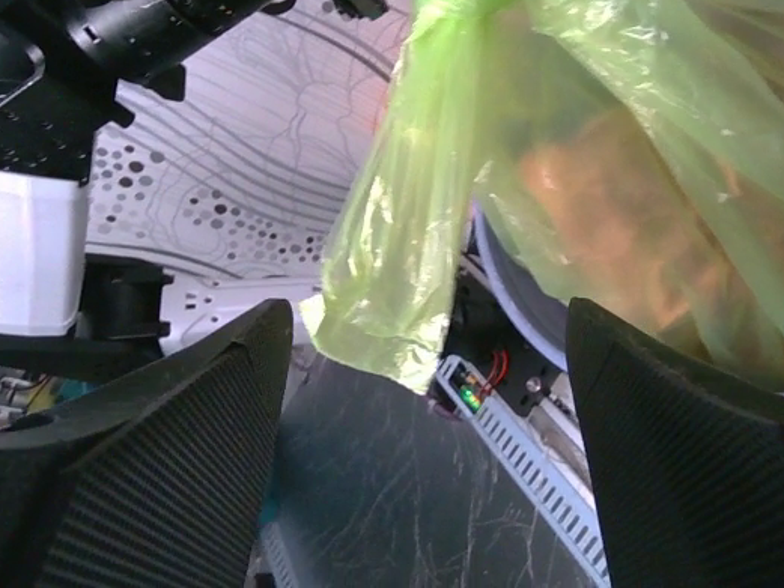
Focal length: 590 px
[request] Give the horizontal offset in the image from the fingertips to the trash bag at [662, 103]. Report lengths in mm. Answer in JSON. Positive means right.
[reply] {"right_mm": 75}
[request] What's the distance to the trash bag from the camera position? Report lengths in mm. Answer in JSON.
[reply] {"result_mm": 185}
